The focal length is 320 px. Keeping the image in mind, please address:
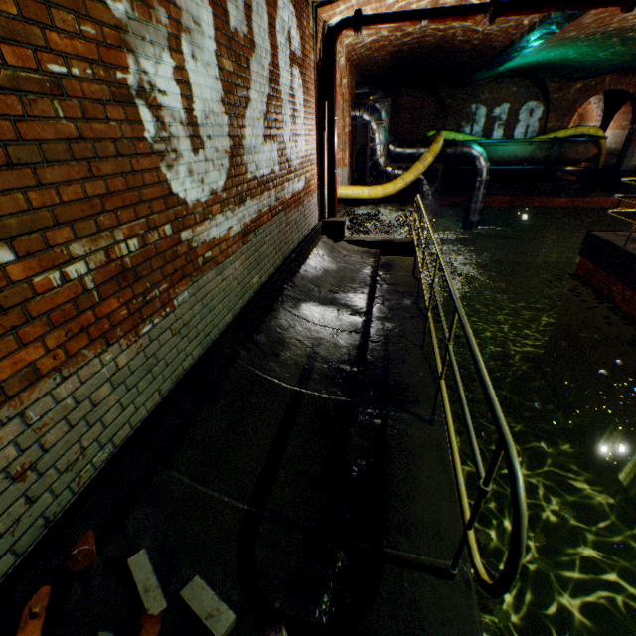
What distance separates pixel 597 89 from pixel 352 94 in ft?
46.1

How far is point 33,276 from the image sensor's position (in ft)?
4.91

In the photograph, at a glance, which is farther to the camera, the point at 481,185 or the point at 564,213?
the point at 564,213

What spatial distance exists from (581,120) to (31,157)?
44.3m

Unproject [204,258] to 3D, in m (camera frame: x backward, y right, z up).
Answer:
(-2.89, -1.04, 0.54)

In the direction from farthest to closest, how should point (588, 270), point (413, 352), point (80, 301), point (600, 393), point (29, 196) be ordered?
point (588, 270) → point (600, 393) → point (413, 352) → point (80, 301) → point (29, 196)

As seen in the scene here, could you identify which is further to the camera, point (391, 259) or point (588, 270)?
point (588, 270)

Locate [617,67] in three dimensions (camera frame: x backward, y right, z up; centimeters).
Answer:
(-1164, 1097, 919)

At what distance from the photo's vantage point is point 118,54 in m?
1.85

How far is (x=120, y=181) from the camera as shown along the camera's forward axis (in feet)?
6.34

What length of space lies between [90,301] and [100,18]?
1535 mm

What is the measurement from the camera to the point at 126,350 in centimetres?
209

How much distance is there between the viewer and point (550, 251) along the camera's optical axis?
18.0 metres

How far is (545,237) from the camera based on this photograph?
17688 millimetres

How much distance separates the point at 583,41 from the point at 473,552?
1487cm

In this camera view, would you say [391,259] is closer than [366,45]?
Yes

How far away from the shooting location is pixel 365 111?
36.8 ft

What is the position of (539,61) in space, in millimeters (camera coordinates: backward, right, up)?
(-12594, 8757, 10173)

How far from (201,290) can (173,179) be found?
94cm

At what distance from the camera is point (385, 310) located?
507 centimetres

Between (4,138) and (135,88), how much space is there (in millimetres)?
952

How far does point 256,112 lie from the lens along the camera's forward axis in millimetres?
3727

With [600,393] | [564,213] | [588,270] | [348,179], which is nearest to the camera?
[600,393]
